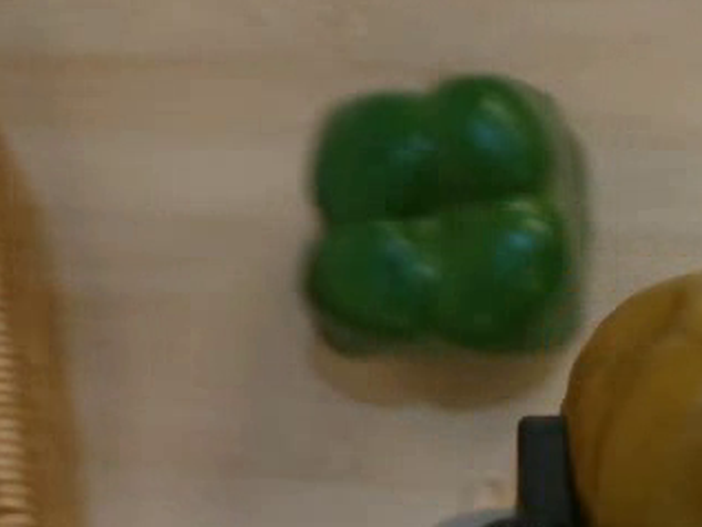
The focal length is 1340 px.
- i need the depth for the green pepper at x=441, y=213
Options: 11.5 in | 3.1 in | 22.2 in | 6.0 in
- 11.5 in
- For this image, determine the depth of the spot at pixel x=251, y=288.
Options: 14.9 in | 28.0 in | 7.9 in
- 14.9 in
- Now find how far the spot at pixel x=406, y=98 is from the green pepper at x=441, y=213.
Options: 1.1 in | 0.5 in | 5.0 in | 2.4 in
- 1.1 in
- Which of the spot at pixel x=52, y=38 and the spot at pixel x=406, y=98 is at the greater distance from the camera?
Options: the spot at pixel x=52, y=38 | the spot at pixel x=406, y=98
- the spot at pixel x=52, y=38
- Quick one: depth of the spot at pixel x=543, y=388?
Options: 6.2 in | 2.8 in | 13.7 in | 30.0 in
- 13.7 in
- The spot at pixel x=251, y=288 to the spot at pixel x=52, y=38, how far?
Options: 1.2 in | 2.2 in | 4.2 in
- 4.2 in
